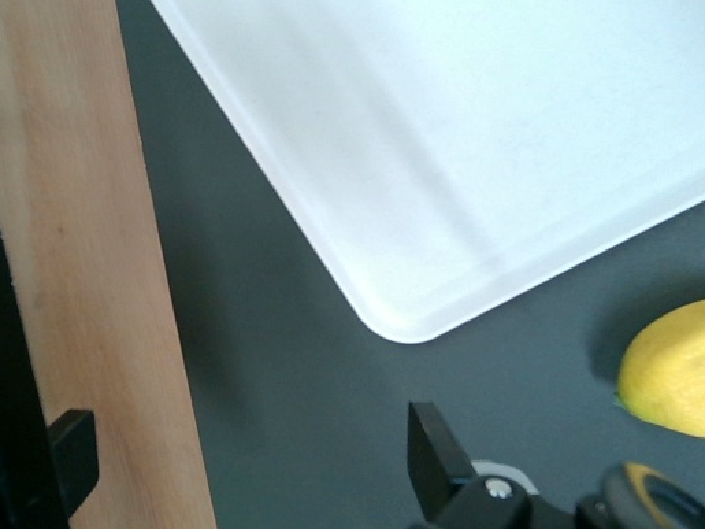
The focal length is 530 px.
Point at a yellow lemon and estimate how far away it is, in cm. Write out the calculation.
Position in the image: (664, 380)
Opposite edges: (664, 315), (664, 425)
Size in the image = 425 − 315 = 110 px
Physical size ≈ 5.3 cm
Depth = focal length × physical size / size in the image = 530 × 5.3 / 110 = 25.5 cm
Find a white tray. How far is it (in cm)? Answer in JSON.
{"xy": [467, 85], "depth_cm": 29.5}
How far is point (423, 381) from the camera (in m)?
0.340
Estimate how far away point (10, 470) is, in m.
0.095
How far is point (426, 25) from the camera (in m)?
0.297
